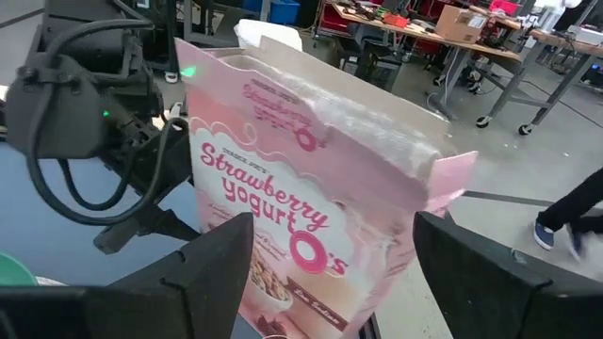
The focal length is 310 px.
(1) What is the direct line distance between the point at <474, 206> and the point at <439, 40>, in metres? Return JSON.
Solution: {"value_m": 1.51}
(2) distance from camera to the point at <206, 316>, in metres? Return JSON.
Solution: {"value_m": 0.07}
(3) Which of the point at <388, 42> or the point at <474, 206> is the shorter distance from the camera? Return JSON.
Solution: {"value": "point at <474, 206>"}
(4) Is the point at <470, 214> in excess of 1 m from the lens? Return JSON.
Solution: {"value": true}
(5) Report the point-to-point distance between the point at <470, 214> and the point at <564, 27>. In metres, please. Return JSON.
Solution: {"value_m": 2.16}
